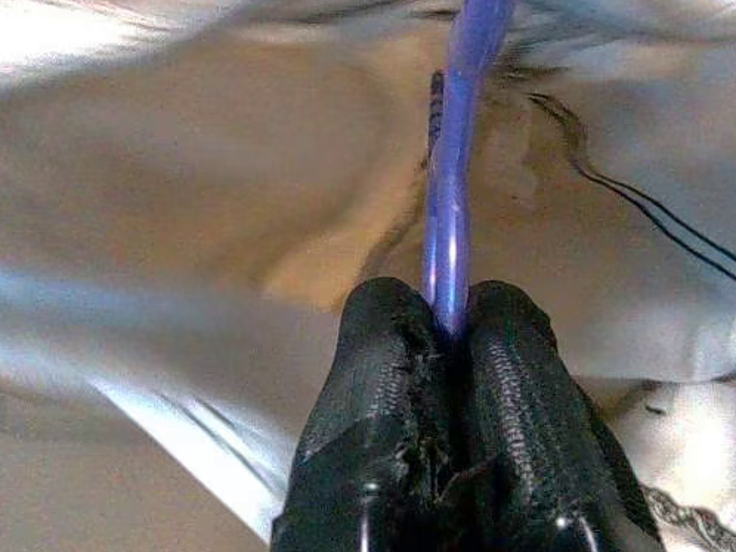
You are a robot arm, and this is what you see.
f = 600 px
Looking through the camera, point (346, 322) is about 0.08 metres away.
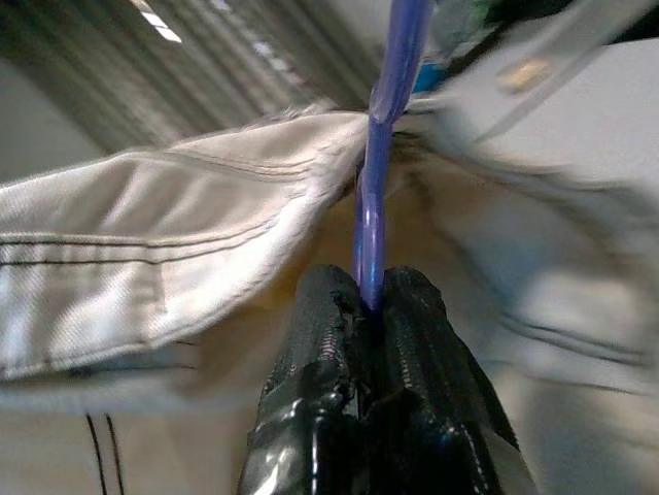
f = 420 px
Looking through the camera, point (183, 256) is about 0.13 metres away.
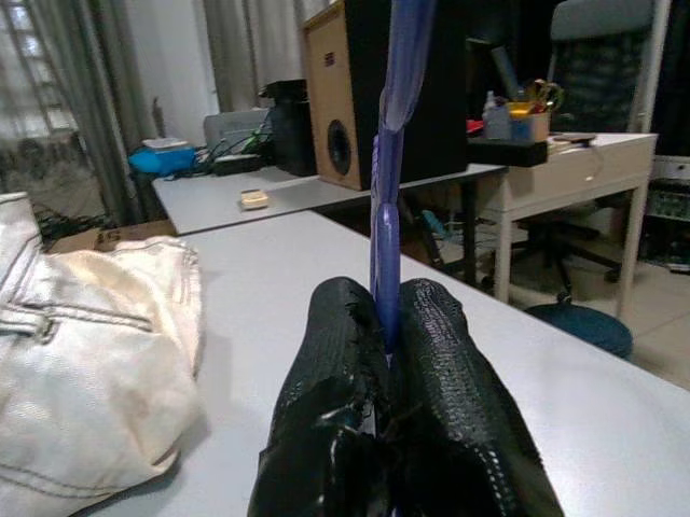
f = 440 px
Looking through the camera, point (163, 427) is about 0.22 metres away.
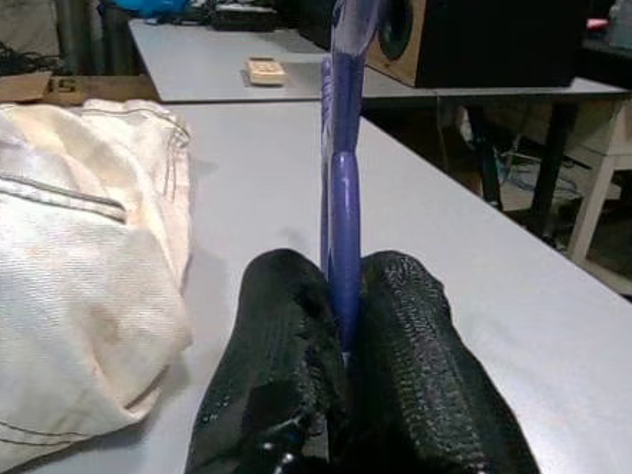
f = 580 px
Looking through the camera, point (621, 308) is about 0.35 metres away.
